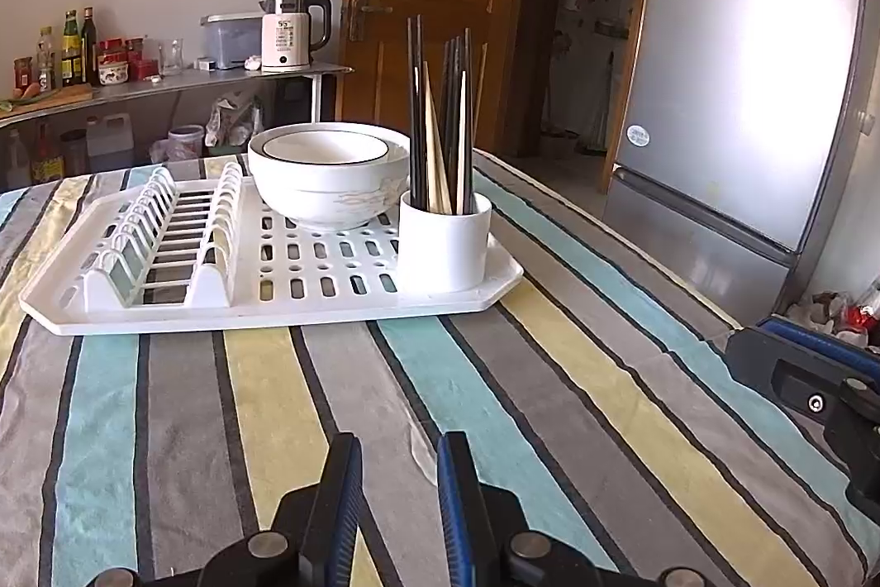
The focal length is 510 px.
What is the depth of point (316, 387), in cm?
29.3
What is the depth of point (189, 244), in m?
0.423
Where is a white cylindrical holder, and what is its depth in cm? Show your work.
Location: (444, 250)
Endpoints: (398, 242), (487, 245)
Apparent size = √((487 − 398)² + (245 − 242)²) = 89 px
Real size ≈ 6.5 cm
Depth = focal length × real size / apparent size = 510 × 6.5 / 89 = 37.2 cm
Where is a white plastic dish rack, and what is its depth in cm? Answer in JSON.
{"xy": [154, 257], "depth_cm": 39.7}
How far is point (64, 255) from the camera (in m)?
0.370
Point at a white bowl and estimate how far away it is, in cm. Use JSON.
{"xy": [316, 193], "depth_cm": 40.5}
